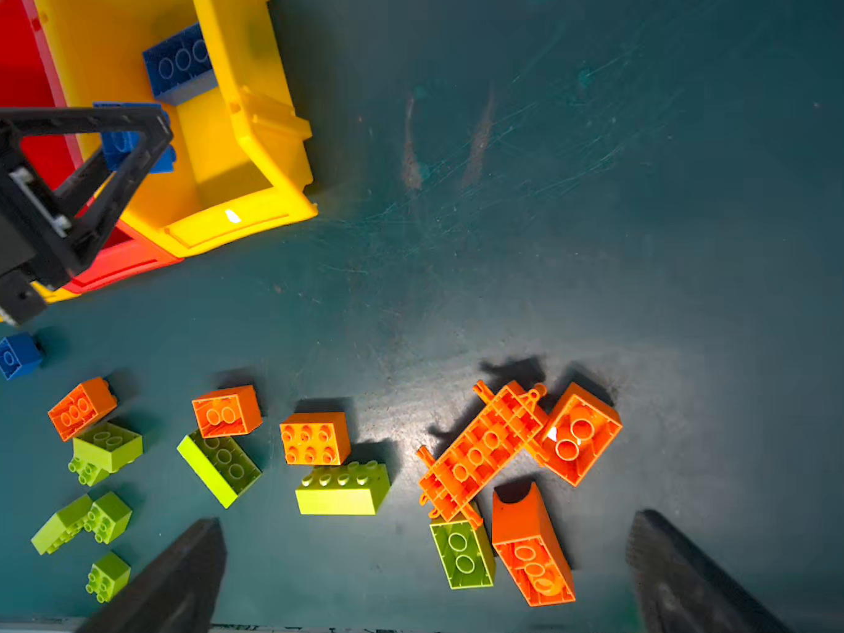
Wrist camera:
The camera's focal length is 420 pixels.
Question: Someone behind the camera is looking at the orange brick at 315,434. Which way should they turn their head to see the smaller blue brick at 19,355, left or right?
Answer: left

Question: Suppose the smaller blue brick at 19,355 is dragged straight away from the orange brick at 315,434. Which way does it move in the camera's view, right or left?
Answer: left

